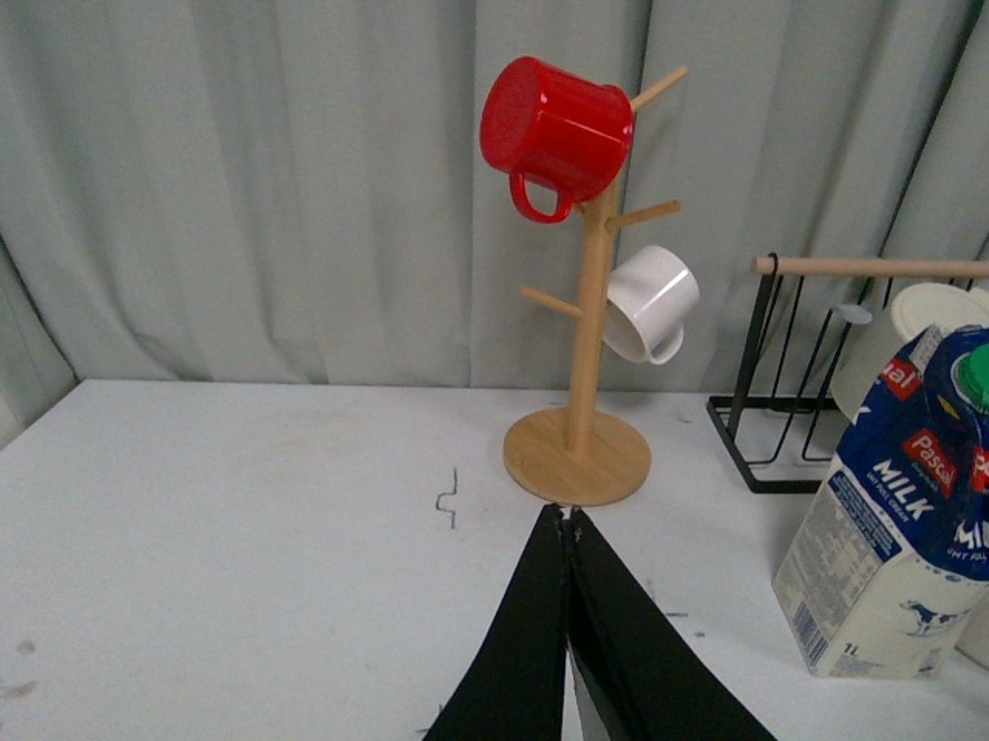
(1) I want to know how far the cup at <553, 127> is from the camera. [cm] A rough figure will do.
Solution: 35 cm
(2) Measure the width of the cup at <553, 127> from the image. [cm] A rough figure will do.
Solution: 9 cm
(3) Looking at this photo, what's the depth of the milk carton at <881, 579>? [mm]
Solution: 314 mm
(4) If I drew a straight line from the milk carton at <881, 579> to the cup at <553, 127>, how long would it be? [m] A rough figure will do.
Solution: 0.30 m
